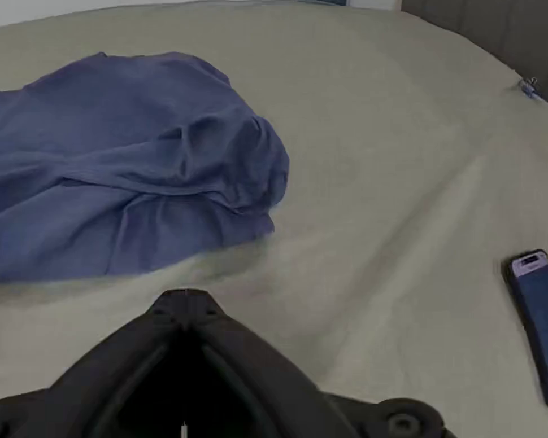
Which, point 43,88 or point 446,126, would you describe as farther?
point 446,126

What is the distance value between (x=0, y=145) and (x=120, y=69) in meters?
0.164

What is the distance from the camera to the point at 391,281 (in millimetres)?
247

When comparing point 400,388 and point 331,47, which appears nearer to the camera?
point 400,388

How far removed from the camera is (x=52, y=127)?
0.860 feet

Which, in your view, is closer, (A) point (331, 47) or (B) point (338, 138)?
(B) point (338, 138)

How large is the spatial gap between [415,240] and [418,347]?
9.5 centimetres

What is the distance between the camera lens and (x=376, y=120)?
38.6cm

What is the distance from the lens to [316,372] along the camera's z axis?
0.199 meters

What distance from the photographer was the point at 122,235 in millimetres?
215

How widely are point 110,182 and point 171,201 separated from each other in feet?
0.163

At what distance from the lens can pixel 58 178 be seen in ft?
0.716

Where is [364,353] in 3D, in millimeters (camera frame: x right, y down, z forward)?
(65, 92, 210)

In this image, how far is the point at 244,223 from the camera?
0.247 m

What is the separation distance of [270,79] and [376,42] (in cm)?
32.1

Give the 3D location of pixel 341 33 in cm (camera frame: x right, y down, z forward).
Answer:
(16.7, -38.9, 61.6)

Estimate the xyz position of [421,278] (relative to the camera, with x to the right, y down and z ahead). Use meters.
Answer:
(0.122, 0.052, 0.252)

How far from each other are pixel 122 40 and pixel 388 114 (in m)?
0.513

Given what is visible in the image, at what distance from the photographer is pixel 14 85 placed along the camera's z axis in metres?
0.367

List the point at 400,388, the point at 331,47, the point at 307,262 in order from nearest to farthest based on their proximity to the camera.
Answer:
the point at 400,388 → the point at 307,262 → the point at 331,47

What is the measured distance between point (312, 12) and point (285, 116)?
0.567 m

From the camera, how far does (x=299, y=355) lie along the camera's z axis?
0.671ft

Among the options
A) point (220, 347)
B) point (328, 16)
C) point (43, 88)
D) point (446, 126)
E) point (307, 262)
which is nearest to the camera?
point (220, 347)
